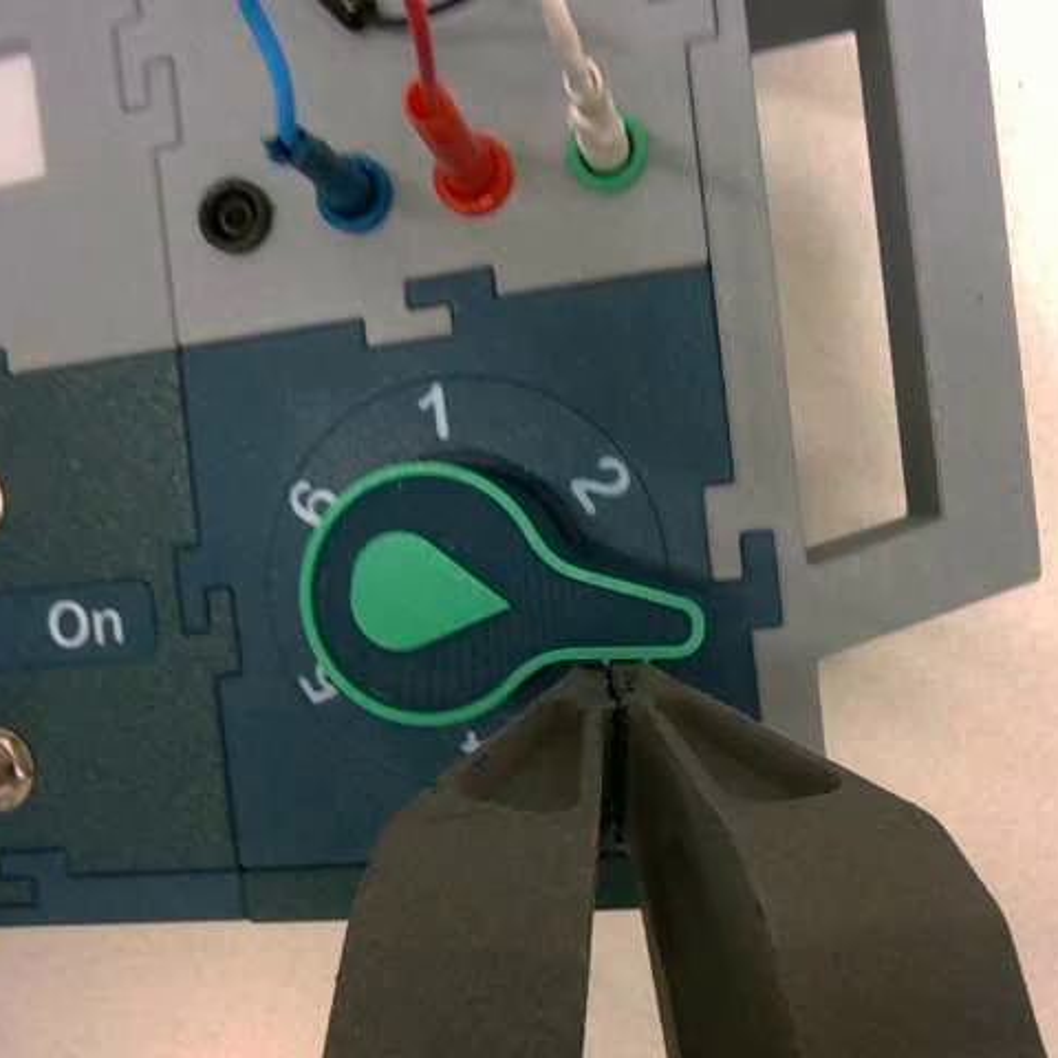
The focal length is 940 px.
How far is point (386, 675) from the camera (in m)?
0.147
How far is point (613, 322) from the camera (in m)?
0.159
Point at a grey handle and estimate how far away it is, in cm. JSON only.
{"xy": [948, 331], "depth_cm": 15.0}
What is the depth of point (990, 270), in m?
0.149
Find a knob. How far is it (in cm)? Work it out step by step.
Position in the image: (430, 602)
Edges: (458, 466), (522, 684)
Size in the image = sqrt((522 - 458)**2 + (684 - 466)**2) = 227 px
Physical size ~ 3.5 cm
Distance = focal length * physical size / size in the image = 940 * 3.5 / 227 = 14.5 cm
